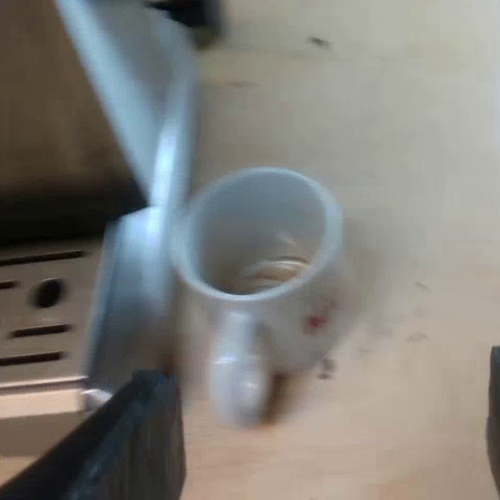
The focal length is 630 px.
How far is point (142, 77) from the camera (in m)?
0.400
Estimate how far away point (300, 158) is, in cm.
48.1
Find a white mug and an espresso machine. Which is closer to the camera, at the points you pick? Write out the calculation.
White mug: pixel (257, 245), depth ≈ 39.7 cm
Espresso machine: pixel (85, 82), depth ≈ 32.1 cm
Compare the depths: 32.1 < 39.7
Answer: espresso machine
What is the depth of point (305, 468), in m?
0.350
